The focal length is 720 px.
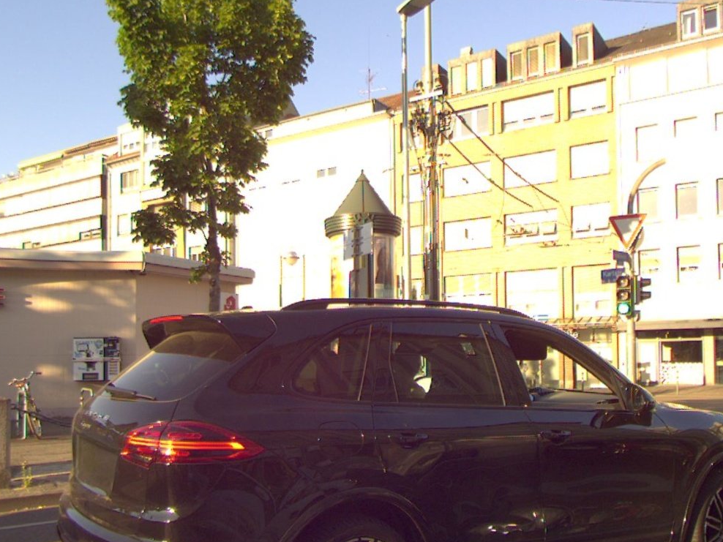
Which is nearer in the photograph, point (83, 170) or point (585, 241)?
point (585, 241)

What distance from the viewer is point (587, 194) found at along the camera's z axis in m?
39.5

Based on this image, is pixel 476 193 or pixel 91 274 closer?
pixel 91 274

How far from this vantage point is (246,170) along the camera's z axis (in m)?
10.7

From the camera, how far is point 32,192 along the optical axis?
2551 inches

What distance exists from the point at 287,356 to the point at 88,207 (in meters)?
62.1

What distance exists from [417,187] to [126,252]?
7499 mm

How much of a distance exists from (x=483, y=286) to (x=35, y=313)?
1140 inches

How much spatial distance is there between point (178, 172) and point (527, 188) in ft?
110

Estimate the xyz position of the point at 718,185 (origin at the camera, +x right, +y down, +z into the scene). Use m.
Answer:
(18.72, -4.20, 39.44)

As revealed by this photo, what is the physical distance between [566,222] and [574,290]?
3527 mm

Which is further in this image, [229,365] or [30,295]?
[30,295]

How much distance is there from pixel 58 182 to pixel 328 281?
5426 cm

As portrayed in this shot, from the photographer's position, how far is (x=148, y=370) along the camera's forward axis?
11.1ft

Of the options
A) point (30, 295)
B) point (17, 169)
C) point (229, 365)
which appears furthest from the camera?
point (17, 169)

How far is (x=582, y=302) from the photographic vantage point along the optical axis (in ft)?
130

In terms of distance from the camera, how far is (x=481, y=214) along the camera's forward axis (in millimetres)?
42692

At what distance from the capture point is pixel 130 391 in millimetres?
3152

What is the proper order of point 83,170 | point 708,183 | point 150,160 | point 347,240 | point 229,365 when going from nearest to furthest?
1. point 229,365
2. point 150,160
3. point 347,240
4. point 708,183
5. point 83,170

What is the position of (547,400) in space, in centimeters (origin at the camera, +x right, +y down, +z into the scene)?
(107, 72, 418)

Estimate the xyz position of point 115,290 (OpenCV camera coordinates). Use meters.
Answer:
(-6.28, 0.48, 18.04)

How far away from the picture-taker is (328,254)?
51.6 feet

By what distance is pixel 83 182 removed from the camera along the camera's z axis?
61.0 metres
